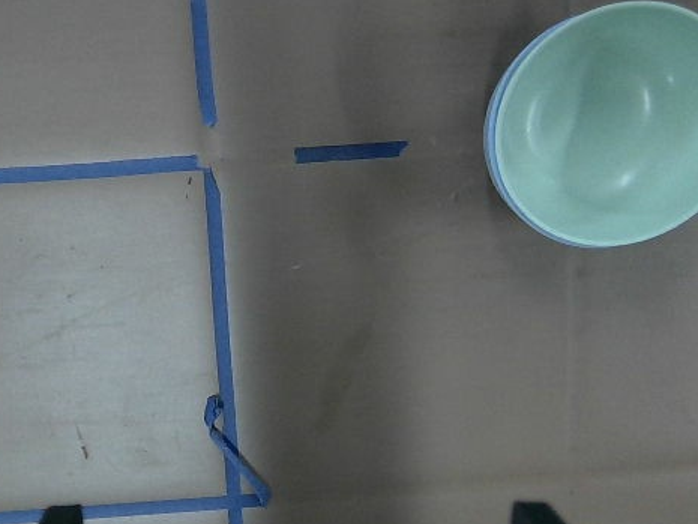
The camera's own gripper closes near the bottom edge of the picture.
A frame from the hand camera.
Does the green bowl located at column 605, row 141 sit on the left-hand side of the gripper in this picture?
no
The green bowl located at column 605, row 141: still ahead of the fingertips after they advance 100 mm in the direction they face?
yes
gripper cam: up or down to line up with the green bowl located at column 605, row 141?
up
